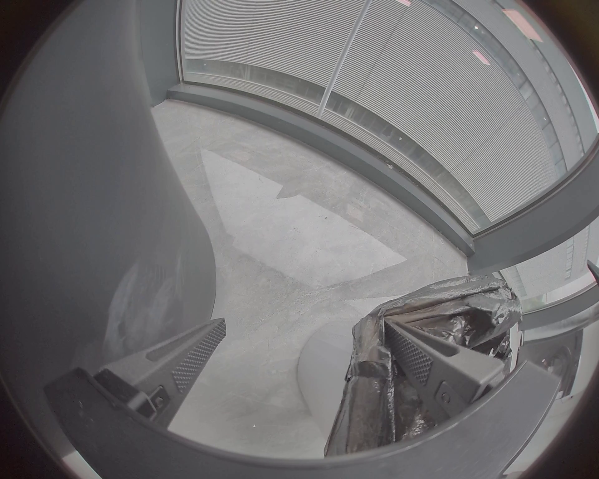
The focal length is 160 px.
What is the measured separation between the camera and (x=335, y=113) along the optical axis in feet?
1.315

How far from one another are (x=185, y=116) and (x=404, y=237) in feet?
2.569

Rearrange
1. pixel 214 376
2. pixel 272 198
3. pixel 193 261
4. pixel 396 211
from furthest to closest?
pixel 396 211 → pixel 272 198 → pixel 214 376 → pixel 193 261

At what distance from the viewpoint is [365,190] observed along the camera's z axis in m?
0.430

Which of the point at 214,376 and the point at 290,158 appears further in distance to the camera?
the point at 290,158

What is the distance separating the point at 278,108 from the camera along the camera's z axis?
1.374ft

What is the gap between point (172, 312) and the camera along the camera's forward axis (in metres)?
0.088

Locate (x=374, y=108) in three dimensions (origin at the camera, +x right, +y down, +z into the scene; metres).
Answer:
(0.207, -0.369, 0.346)

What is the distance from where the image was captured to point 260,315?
25.3cm

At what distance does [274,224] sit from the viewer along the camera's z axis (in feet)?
1.051

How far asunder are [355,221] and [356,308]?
0.199 meters

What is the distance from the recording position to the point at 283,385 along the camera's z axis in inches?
8.48

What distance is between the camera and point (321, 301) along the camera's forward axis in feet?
0.945

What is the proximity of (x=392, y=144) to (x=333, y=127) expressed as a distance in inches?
7.57

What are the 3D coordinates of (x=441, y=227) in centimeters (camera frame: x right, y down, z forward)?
(50.3, -4.6, 45.9)

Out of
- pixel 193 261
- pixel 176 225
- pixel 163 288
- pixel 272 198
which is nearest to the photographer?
pixel 163 288

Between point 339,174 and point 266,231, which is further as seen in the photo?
point 339,174

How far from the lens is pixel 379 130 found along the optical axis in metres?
0.392

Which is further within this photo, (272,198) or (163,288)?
(272,198)

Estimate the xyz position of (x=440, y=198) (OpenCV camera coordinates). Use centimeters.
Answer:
(50.7, -15.2, 45.7)

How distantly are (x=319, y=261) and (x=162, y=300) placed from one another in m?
0.270

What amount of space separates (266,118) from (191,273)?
0.488 meters

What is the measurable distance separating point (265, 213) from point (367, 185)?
1.029ft
